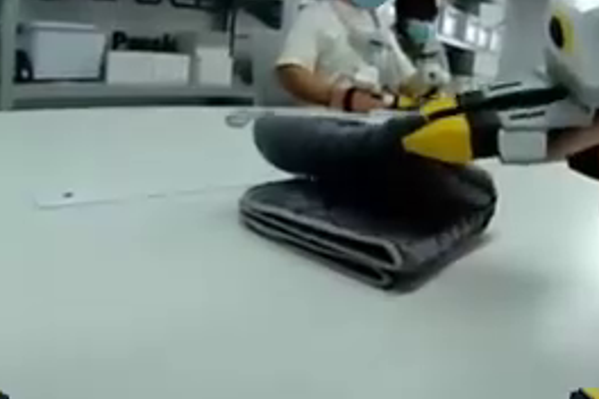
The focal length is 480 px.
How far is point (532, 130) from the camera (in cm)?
28.6
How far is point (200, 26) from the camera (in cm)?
302.0
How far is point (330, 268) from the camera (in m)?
0.328
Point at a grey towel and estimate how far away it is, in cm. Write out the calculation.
Position in the image: (389, 216)
Endpoints: (332, 263), (391, 131)
Size in pixels = sqrt((391 - 332)**2 + (263 - 131)**2) = 145 px
Real size ~ 10.5 cm
Distance from the camera = focal length * real size / size in pixels = 480 * 10.5 / 145 = 34.8 cm
